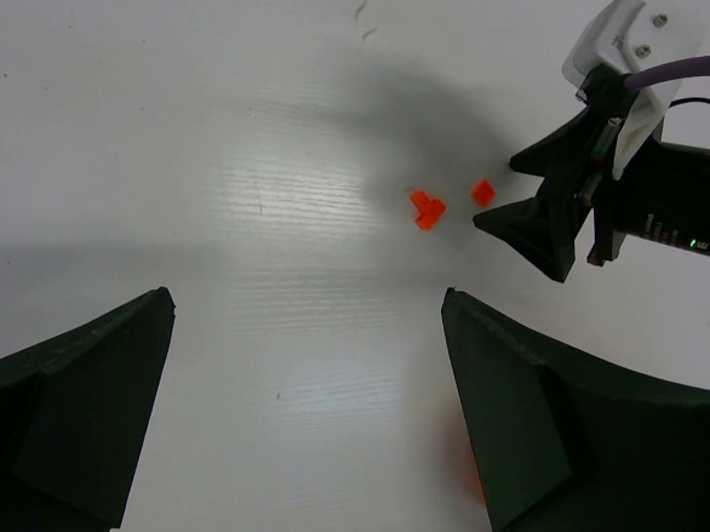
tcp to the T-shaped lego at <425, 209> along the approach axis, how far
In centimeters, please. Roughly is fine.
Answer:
approx. 16 centimeters
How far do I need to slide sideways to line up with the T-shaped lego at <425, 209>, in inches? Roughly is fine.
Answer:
right 3 inches
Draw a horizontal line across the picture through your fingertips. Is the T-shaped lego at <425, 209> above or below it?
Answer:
above
